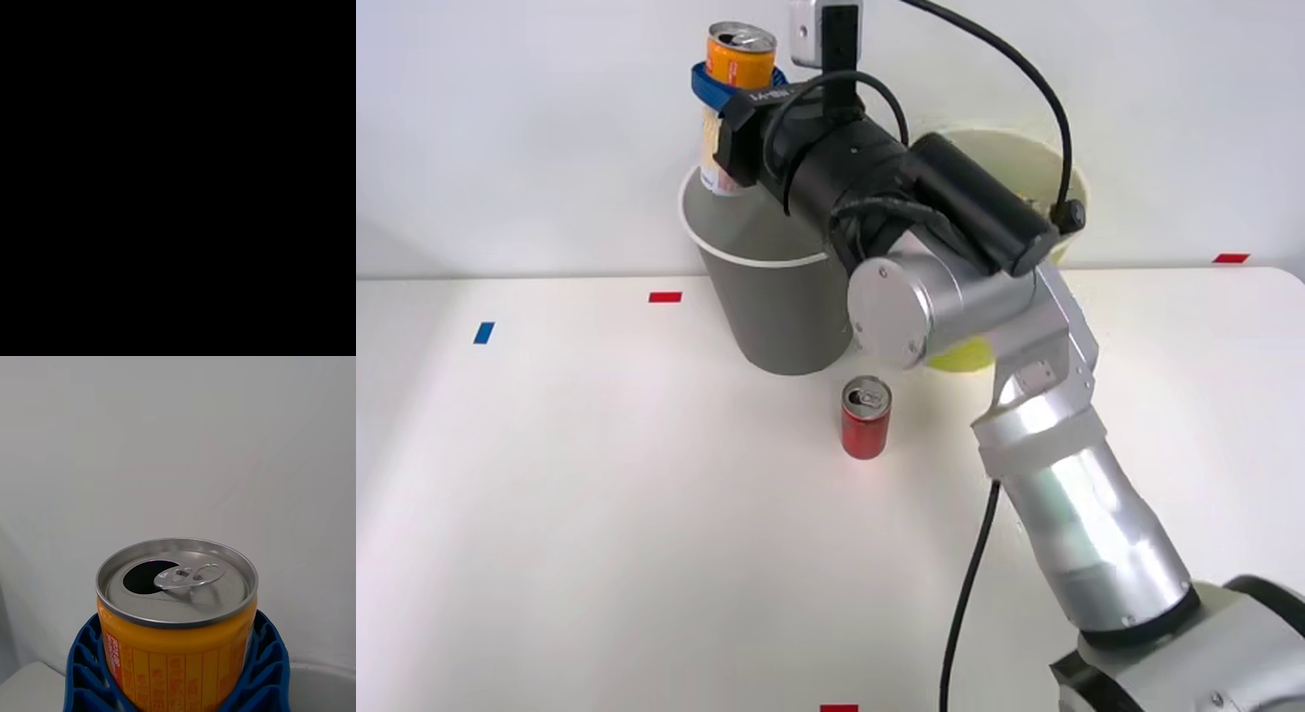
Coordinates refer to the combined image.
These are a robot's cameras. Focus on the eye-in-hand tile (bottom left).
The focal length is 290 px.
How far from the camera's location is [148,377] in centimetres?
22.0

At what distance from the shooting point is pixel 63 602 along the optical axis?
0.503 meters

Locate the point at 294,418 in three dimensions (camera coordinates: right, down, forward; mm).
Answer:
(72, -72, 175)

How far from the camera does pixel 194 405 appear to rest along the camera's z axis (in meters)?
0.208

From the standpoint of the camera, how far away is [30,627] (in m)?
0.661

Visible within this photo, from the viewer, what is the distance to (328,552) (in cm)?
20.0

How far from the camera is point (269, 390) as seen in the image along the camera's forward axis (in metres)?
0.175

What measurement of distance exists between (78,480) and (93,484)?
1.09 inches

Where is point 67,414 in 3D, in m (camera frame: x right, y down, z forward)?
(-0.116, -0.125, 0.292)

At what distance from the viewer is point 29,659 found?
30.07 inches

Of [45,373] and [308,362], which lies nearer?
[308,362]

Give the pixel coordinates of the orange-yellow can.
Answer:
[176,622]

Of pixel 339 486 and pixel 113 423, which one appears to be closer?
pixel 339 486

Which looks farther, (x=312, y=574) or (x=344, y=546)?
(x=312, y=574)

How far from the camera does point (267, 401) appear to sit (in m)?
0.179

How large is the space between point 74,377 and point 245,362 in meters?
0.172

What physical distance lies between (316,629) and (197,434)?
6.99 inches

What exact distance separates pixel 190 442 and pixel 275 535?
0.097 meters
